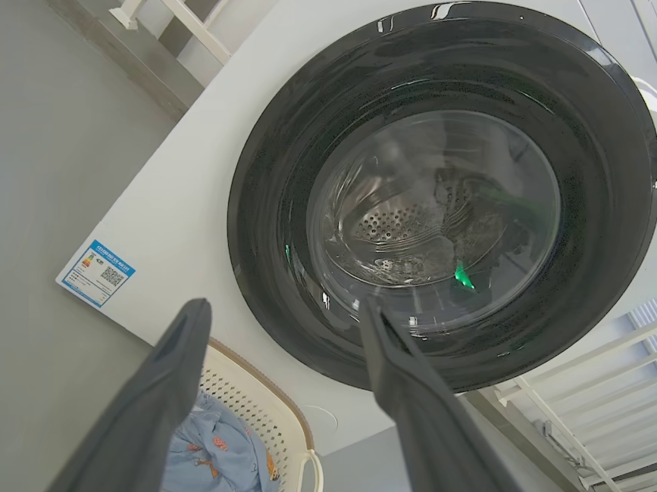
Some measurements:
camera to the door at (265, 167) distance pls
about 38.6 cm
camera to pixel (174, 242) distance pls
about 46.1 cm
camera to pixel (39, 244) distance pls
about 53.5 cm
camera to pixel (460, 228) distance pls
about 50.1 cm
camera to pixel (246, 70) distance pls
about 36.3 cm
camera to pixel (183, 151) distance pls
about 40.1 cm
